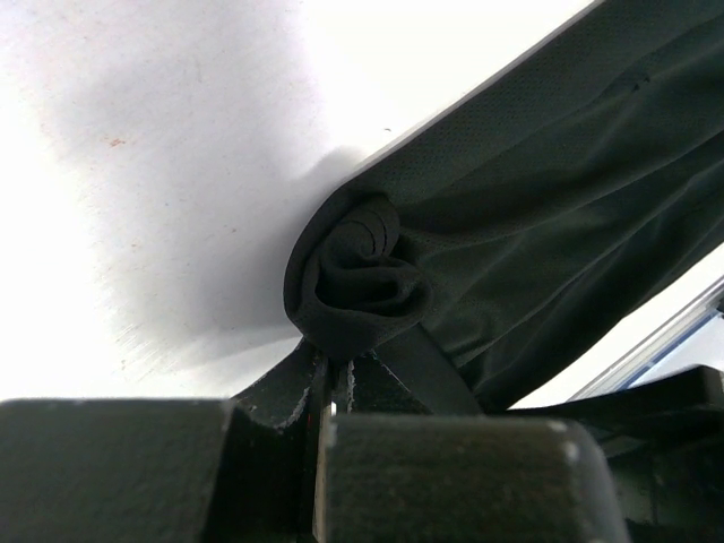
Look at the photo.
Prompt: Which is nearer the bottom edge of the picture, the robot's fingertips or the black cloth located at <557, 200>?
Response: The robot's fingertips

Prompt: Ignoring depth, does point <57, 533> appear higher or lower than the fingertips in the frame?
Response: Lower

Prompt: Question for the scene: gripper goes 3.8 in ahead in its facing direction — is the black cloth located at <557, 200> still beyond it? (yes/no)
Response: No

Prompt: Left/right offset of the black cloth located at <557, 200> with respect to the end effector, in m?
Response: 0.077 right

